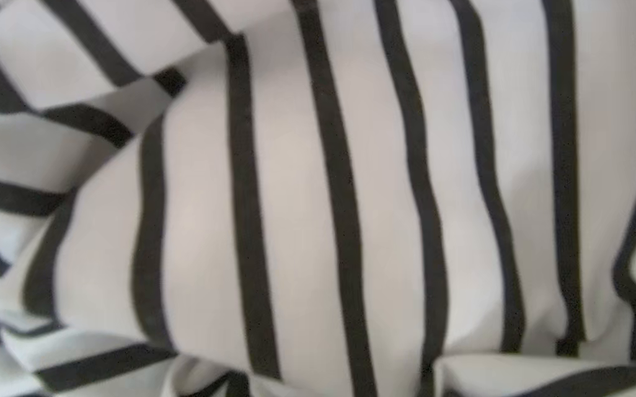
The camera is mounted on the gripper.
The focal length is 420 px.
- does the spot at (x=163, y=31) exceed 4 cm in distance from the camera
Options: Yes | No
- Yes
